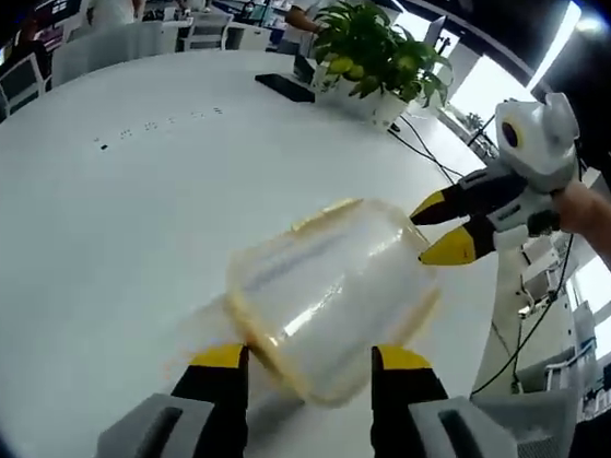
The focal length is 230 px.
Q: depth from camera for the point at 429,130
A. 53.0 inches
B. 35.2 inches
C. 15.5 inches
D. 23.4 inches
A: B
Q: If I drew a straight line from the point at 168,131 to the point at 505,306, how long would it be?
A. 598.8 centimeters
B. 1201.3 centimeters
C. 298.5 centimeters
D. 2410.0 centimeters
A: C
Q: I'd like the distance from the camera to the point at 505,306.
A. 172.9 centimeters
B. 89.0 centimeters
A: A
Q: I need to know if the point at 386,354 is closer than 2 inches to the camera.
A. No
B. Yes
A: A
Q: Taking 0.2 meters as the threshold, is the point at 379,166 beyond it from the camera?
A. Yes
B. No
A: A
